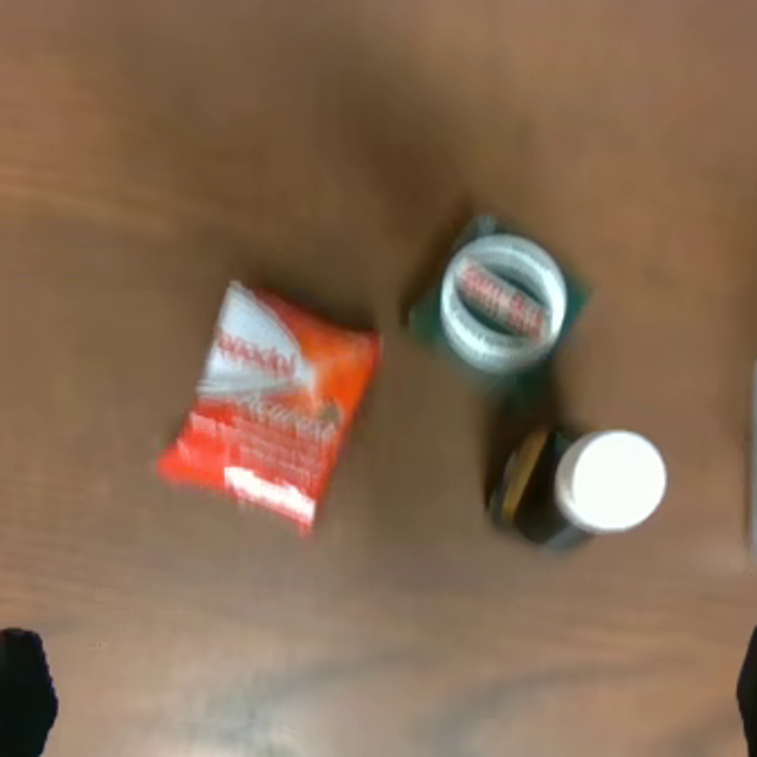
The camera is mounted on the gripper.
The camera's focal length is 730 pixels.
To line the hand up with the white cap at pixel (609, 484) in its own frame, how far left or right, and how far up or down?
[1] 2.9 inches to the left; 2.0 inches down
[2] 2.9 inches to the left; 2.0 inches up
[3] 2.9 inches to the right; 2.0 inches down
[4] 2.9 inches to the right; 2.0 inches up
3

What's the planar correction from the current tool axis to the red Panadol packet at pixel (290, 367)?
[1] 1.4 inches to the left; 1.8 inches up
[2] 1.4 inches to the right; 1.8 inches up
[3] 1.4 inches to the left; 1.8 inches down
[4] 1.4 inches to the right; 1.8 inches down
3

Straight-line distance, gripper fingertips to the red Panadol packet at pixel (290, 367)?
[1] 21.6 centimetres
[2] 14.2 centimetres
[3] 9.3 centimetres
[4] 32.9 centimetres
1

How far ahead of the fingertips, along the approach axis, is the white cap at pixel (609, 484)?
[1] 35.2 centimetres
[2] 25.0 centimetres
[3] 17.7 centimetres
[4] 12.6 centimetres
4

